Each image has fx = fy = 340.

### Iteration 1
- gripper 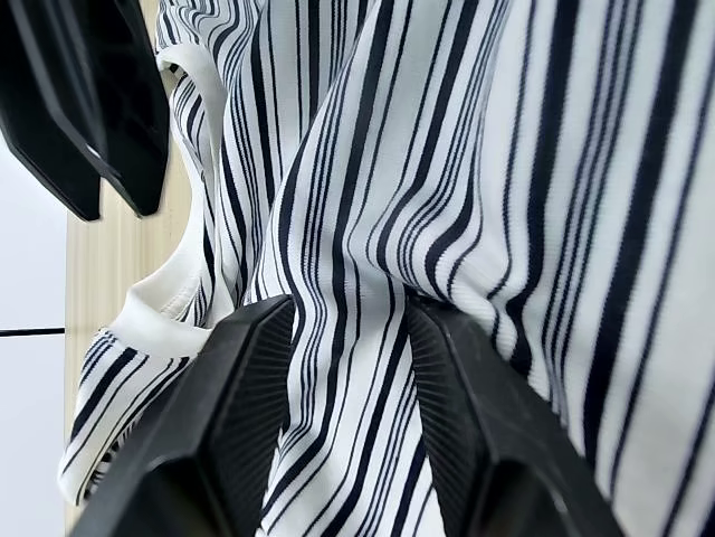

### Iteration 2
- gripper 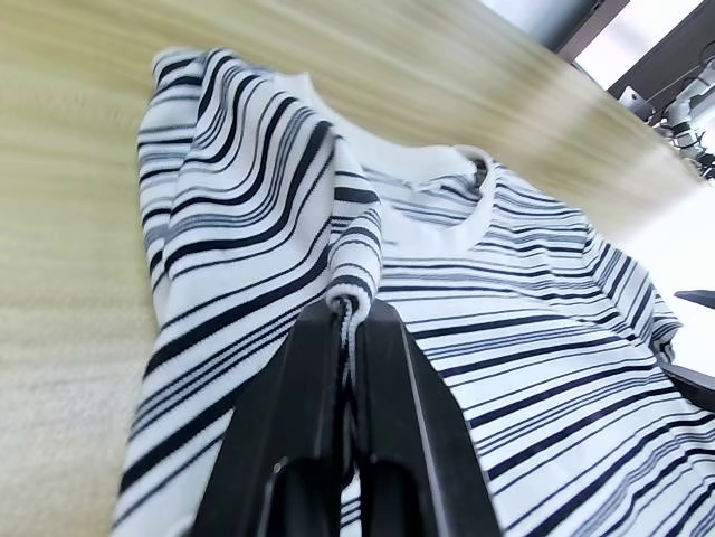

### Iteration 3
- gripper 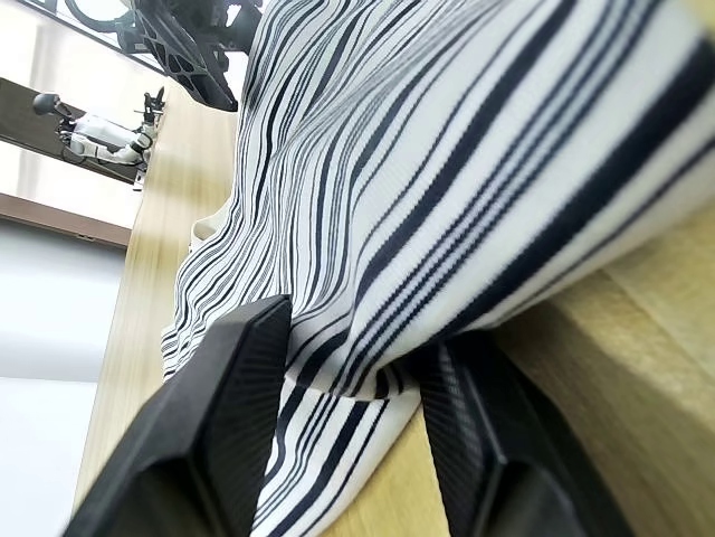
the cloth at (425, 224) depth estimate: 6.9 cm
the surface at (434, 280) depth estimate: 6.7 cm
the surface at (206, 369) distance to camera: 6.2 cm
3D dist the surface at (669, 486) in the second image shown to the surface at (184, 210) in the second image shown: 26.1 cm
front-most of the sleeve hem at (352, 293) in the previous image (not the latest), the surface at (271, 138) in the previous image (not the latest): the sleeve hem at (352, 293) in the previous image (not the latest)
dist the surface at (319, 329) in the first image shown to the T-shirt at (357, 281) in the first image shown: 2.4 cm
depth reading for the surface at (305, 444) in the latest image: 11.7 cm
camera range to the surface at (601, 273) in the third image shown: 6.7 cm
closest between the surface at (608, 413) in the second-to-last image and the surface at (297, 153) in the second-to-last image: the surface at (297, 153) in the second-to-last image
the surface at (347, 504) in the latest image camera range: 10.3 cm
